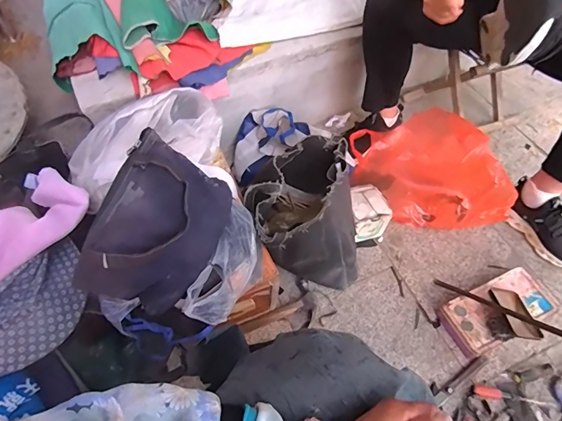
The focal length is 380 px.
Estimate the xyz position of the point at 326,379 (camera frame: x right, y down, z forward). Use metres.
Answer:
(0.046, 0.174, 0.395)

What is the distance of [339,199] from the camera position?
2.525ft

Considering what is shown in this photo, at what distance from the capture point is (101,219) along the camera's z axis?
57.8 cm

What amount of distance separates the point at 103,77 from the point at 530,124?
1.163 meters

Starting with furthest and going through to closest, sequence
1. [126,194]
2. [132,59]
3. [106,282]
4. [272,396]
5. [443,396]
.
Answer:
1. [132,59]
2. [443,396]
3. [126,194]
4. [106,282]
5. [272,396]

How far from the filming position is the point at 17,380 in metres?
0.575

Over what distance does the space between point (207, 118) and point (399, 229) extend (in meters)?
0.553

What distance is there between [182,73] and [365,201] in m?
0.523

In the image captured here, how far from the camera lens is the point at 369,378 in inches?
15.69

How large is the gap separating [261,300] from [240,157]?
0.431m

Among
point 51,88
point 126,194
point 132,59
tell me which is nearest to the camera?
point 126,194

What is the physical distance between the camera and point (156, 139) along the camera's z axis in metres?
0.631

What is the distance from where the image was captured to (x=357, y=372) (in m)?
0.400

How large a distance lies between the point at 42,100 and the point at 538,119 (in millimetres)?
1597

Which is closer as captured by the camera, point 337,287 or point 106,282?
point 106,282

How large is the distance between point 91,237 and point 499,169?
2.674 ft

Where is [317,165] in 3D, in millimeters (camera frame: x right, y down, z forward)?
(96, -119, 1025)

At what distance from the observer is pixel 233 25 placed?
0.980 metres

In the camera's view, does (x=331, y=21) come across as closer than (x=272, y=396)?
No

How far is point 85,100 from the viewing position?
89.7cm

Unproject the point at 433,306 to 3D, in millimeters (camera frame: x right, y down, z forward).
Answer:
(342, 218, 877)

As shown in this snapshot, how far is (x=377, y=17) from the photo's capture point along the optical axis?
0.868m

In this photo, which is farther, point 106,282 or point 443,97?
point 443,97
